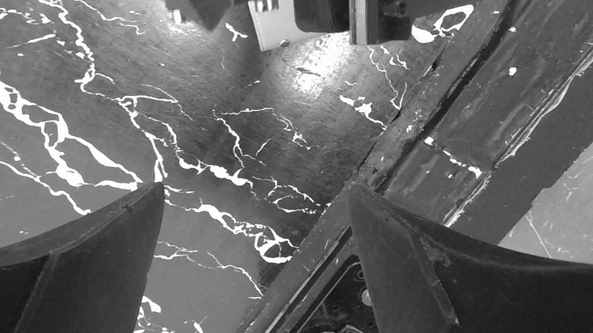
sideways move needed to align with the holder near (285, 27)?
Just about 2.0 cm right.
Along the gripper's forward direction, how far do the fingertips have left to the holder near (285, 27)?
I'd say 11.9 cm.
